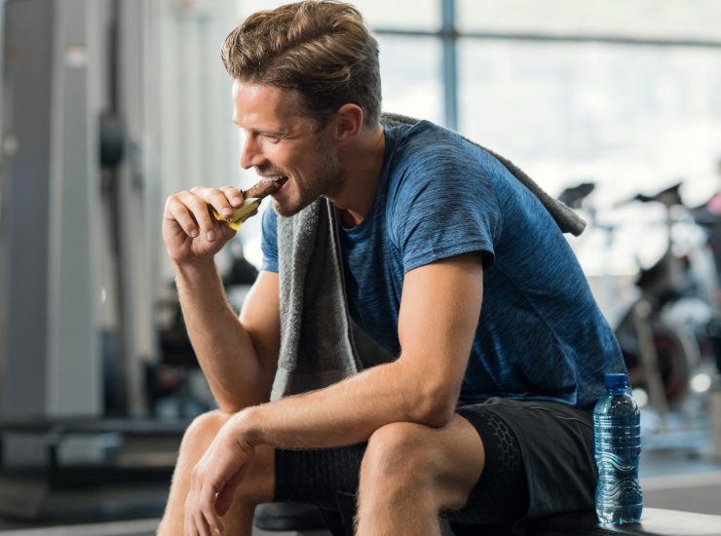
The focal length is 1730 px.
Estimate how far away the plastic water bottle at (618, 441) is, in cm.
252.7
